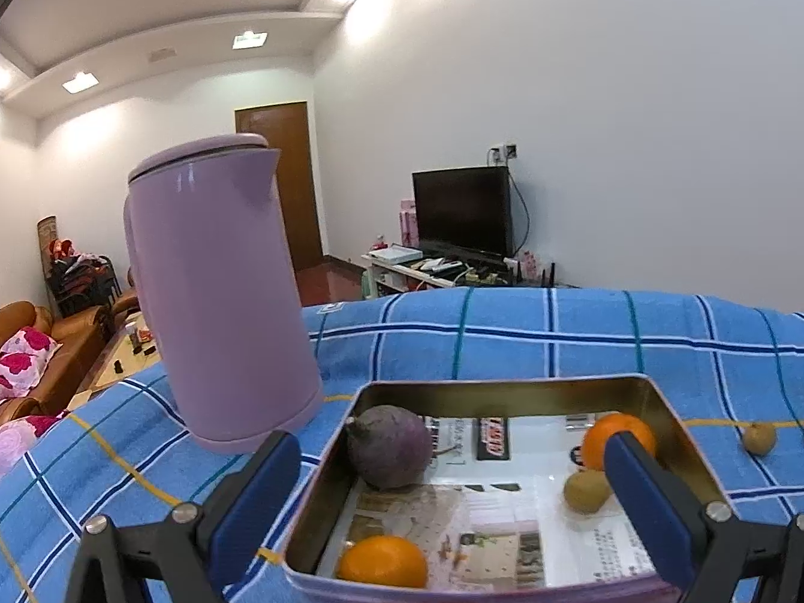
Input: Tell me the move, in the camera's own directions (left/right, up/down, forward/back), that brings the blue checked cloth at (725, 362) to where the purple fruit at (389, 443) is. Give it in inches.
Output: left: 10.9 inches, then down: 1.3 inches, then back: 2.7 inches
Input: Is the purple fruit at (389, 443) too wide to fit between gripper fingers that open to 1 inch? (Y/N)
Output: Y
